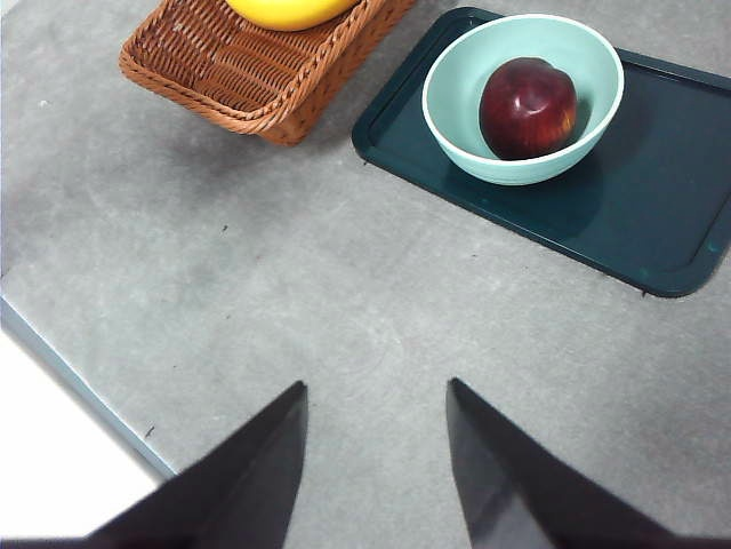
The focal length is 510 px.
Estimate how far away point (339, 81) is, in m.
0.427
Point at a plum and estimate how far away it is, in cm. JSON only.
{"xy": [528, 109], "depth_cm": 31.4}
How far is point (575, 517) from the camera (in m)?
0.069
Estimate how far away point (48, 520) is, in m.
0.338
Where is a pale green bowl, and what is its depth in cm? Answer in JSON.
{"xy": [457, 114], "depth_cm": 36.4}
